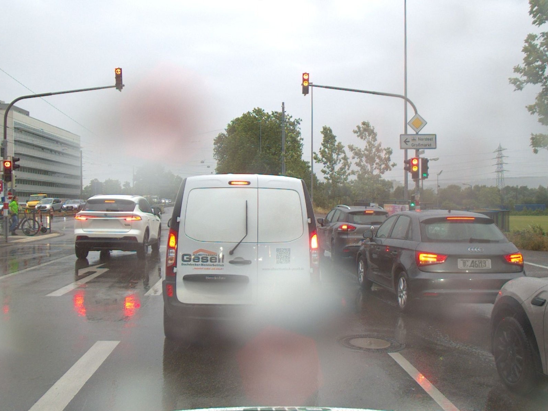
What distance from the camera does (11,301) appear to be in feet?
72.8

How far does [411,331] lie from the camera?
741 centimetres

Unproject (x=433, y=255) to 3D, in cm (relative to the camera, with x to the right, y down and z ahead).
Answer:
(212, 63, 742)

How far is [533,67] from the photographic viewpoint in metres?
17.1

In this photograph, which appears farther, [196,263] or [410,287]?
[410,287]

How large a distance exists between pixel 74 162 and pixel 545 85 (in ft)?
46.5

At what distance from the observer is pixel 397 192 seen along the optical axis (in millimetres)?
23668

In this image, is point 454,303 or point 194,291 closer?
point 194,291

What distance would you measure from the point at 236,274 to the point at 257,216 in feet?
2.00

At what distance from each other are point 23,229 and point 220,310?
65.2 feet

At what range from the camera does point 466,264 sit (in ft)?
24.2

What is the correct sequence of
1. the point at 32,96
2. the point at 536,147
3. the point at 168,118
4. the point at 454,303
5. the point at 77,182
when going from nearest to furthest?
the point at 168,118 < the point at 454,303 < the point at 77,182 < the point at 536,147 < the point at 32,96

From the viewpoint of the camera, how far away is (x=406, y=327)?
25.5 ft

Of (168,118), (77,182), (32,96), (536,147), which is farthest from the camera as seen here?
(32,96)

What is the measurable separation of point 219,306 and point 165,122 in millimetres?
1883

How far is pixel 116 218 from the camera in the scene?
13975 millimetres

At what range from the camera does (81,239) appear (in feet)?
45.9

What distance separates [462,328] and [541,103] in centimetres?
1251

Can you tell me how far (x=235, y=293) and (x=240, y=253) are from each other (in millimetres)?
393

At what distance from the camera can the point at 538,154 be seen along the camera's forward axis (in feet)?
72.3

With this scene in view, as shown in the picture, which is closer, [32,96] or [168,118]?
[168,118]

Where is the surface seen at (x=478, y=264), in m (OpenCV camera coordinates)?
(2.71, 0.75, 7.41)

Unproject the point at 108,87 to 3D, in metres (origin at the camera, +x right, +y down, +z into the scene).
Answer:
(-6.86, -4.66, 22.66)
